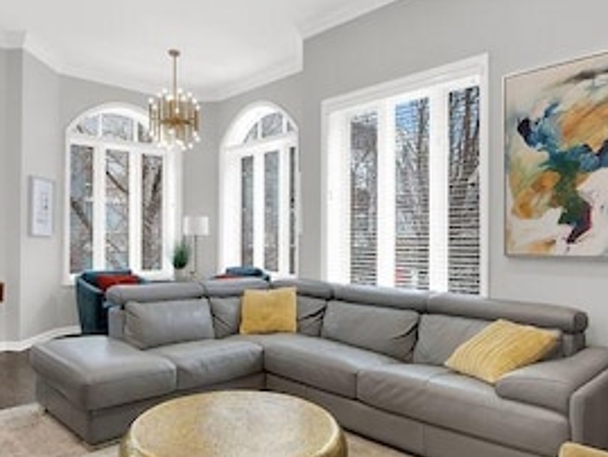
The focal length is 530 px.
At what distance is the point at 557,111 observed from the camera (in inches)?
132

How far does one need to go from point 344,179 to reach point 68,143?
3.38 m

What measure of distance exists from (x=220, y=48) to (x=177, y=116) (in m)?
1.05

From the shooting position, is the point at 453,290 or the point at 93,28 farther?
the point at 93,28

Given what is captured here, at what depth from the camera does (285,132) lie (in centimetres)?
655

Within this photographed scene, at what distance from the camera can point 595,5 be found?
10.7 feet

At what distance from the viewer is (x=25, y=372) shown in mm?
4460

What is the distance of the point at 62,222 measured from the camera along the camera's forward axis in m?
5.86

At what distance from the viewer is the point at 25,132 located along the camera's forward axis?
526 cm

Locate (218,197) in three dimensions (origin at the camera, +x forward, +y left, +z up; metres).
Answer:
(7.25, 1.22, 0.43)

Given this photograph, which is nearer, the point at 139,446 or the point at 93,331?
the point at 139,446

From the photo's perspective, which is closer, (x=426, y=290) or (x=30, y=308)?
(x=426, y=290)

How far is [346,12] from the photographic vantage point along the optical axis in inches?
182

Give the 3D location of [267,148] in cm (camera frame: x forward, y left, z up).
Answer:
(671, 49, 102)

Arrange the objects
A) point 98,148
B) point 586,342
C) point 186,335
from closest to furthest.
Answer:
point 586,342 → point 186,335 → point 98,148

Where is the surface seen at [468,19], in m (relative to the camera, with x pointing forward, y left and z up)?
(3.84, -1.14, 1.48)

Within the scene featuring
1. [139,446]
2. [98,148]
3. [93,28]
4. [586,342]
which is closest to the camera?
[139,446]

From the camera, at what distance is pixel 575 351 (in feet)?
10.2

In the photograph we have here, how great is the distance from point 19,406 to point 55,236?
258 cm

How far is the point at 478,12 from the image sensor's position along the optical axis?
3.79 metres

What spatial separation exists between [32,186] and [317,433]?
440 cm

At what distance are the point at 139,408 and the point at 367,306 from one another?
5.78 ft

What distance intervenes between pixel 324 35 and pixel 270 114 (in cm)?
204
